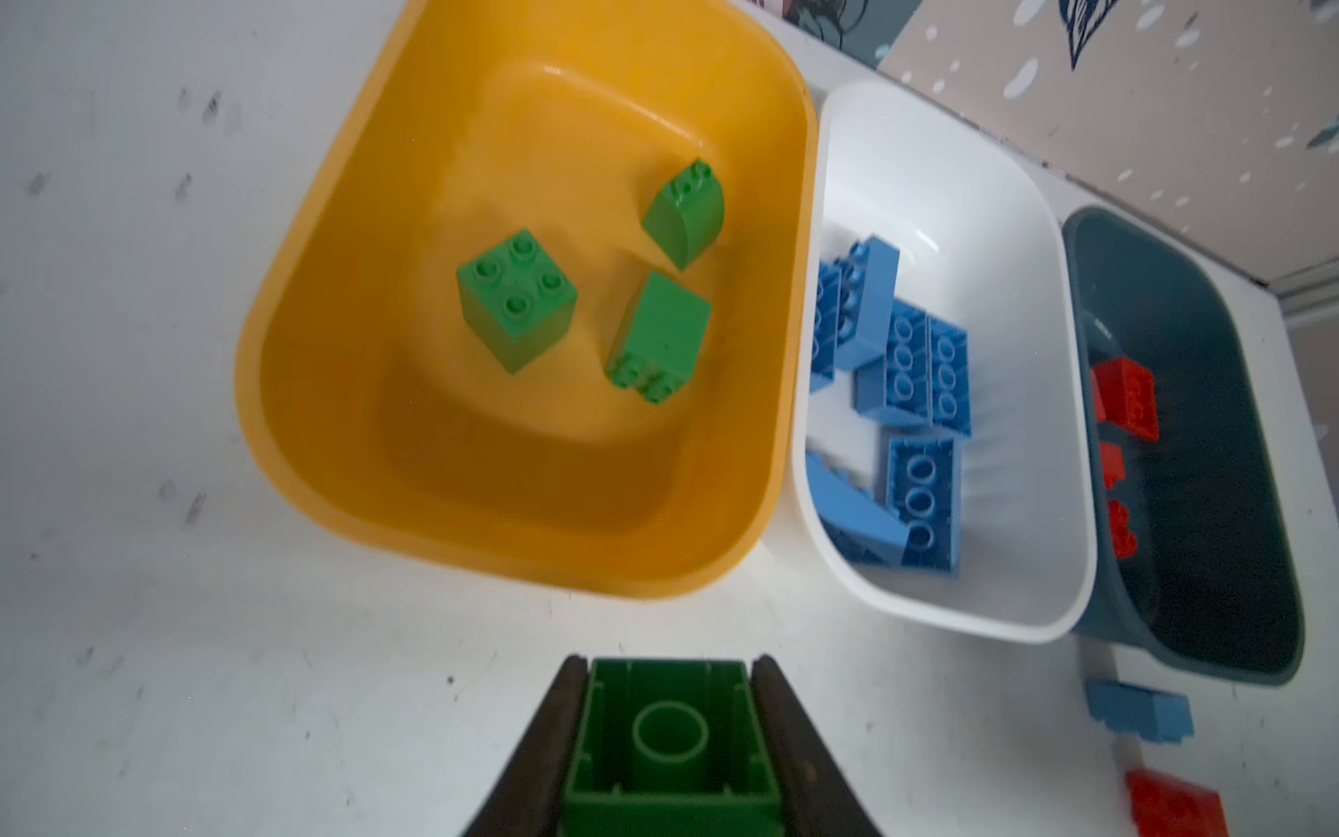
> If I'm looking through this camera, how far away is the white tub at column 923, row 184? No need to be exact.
Maybe 29 centimetres.
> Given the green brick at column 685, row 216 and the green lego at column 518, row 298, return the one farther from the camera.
The green brick is further.
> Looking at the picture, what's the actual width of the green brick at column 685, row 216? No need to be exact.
The green brick at column 685, row 216: about 4 centimetres.
